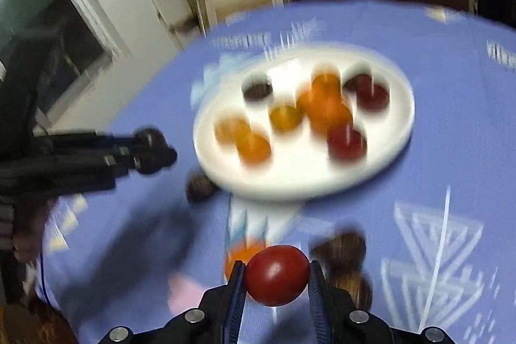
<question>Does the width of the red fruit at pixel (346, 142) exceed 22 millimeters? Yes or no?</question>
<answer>yes</answer>
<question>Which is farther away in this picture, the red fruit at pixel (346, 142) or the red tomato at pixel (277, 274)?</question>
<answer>The red fruit lies farther out.</answer>
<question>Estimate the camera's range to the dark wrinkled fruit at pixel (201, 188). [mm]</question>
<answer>It's roughly 262 millimeters from the lens.</answer>
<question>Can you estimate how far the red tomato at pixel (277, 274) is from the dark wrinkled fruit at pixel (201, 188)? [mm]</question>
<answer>Best guess: 179 millimeters.</answer>
